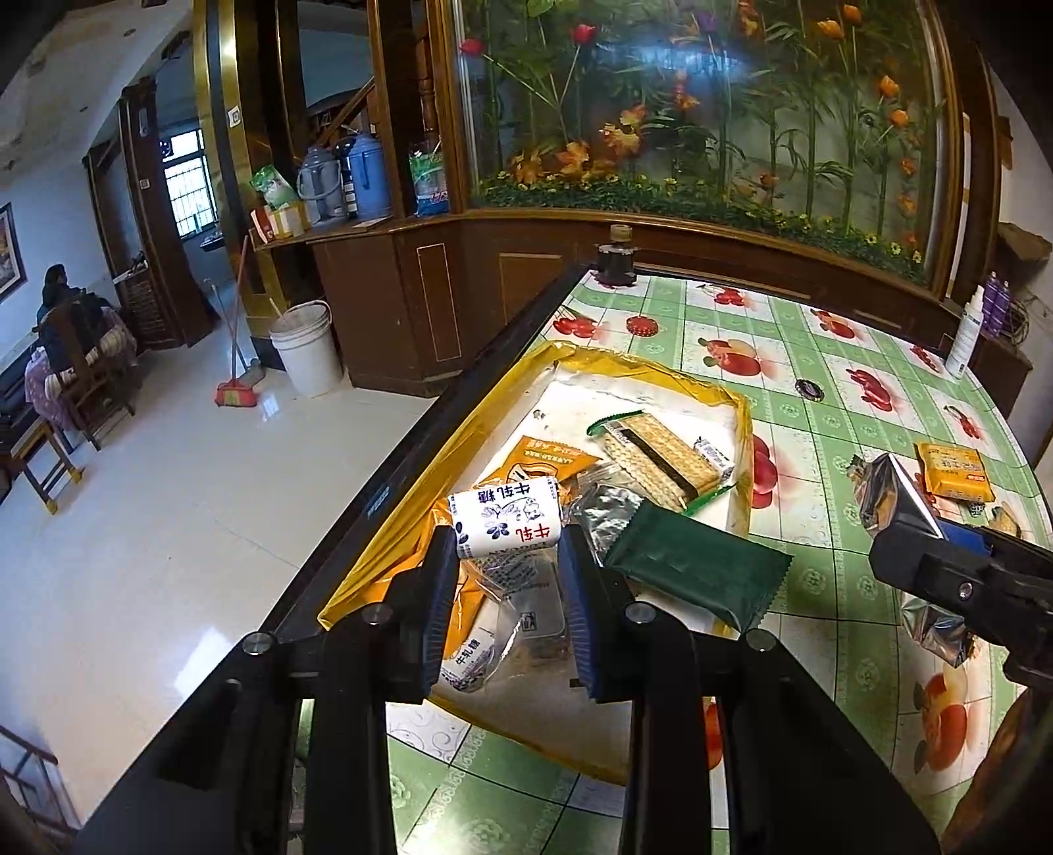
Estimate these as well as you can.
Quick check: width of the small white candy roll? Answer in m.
approx. 0.020 meters
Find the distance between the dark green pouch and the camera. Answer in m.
approx. 0.183 meters
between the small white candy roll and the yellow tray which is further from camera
the yellow tray
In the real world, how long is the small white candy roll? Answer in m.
approx. 0.033 meters
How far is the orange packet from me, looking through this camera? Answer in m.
approx. 0.282 meters
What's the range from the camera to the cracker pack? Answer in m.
approx. 0.271 meters
